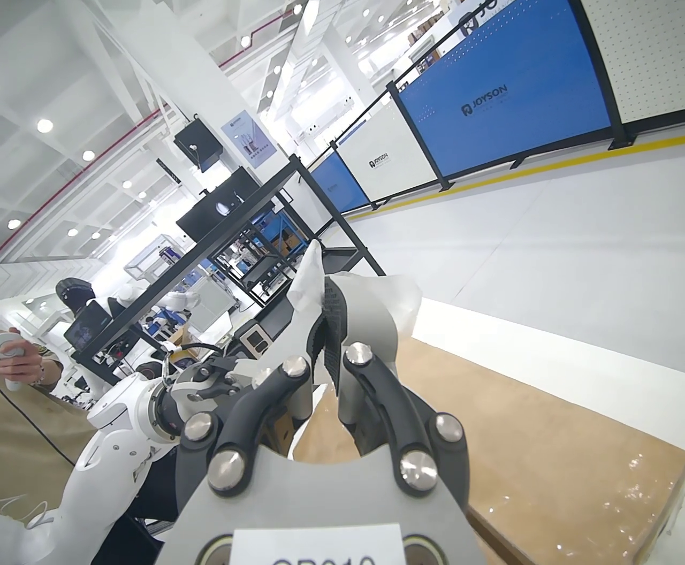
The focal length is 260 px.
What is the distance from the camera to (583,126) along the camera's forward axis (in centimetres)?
155.0

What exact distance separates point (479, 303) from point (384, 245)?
1.432 meters

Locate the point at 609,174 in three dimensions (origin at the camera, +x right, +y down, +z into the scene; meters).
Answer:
(1.604, -0.666, 1.366)

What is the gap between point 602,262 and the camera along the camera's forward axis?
1053 millimetres

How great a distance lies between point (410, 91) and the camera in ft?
7.222

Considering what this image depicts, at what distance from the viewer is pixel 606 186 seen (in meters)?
1.318

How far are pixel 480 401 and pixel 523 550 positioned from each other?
122 mm

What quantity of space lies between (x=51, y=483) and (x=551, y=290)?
1.757m

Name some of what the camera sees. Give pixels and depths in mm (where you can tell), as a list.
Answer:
- bag (388, 293)
- box (535, 444): 206 mm

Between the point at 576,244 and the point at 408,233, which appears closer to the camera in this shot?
the point at 576,244

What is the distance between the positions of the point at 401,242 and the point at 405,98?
134.2 cm

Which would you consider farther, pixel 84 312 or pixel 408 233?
pixel 408 233

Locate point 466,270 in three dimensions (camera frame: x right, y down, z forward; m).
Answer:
(0.816, -0.096, 1.564)

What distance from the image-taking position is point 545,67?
1447mm

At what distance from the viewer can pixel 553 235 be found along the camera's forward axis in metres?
1.335

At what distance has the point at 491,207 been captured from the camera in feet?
6.257

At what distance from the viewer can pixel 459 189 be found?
2.528 meters
